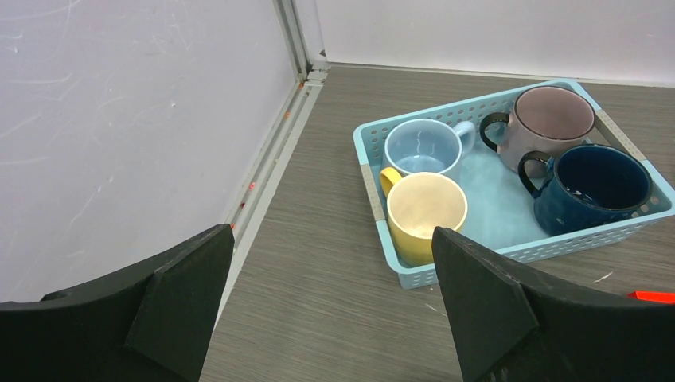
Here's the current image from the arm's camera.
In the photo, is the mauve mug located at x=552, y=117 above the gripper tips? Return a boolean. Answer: True.
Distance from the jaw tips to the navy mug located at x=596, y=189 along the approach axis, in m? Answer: 0.178m from the fingertips.
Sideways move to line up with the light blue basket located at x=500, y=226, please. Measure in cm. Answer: 20.9cm right or so.
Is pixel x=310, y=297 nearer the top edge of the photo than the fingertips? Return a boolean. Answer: False.
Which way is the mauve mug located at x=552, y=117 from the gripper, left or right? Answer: I'd say right.
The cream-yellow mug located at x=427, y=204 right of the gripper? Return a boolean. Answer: true
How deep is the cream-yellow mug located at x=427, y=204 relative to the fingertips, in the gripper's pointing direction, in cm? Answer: Around 14.6cm to go.
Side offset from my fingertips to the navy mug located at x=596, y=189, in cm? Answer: Just about 30.9cm right.
